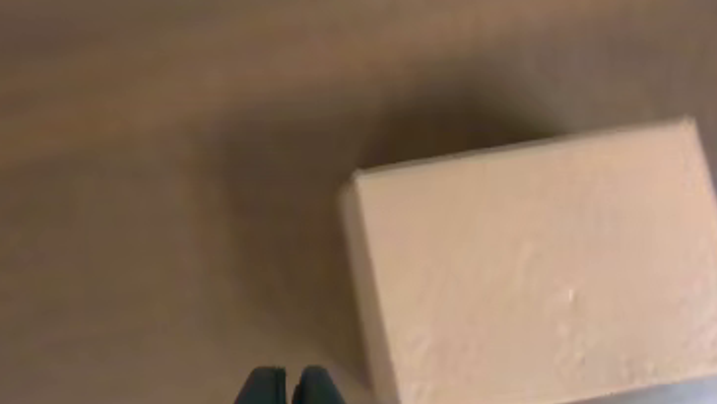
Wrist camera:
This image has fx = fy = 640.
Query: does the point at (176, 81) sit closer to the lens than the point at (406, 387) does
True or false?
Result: False
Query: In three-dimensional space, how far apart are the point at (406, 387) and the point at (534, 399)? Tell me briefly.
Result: 65 mm
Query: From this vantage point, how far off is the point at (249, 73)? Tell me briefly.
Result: Approximately 448 mm.
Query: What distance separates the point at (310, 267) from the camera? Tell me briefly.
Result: Around 434 mm.
